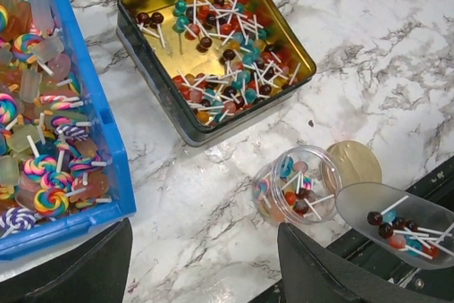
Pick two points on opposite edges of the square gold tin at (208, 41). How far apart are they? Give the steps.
True span ≈ 17.8 cm
Edge pixels: (146, 81), (272, 1)
Span in pixels = √((272 - 146)² + (81 - 1)²) = 149 px
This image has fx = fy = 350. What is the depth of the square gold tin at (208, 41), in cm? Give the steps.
Depth = focal length · true span / span in pixels = 350 · 17.8 / 149 = 41.8 cm
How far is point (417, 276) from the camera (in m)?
0.44
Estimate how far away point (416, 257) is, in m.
0.31
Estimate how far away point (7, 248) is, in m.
0.27
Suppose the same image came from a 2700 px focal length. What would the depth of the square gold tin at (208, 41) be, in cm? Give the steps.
Depth = focal length · true span / span in pixels = 2700 · 17.8 / 149 = 322.6 cm
